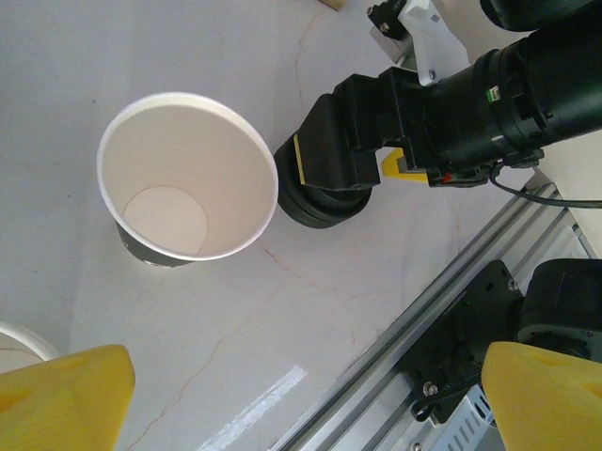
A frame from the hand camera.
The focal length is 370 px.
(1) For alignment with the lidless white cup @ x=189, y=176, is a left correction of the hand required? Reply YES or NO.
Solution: YES
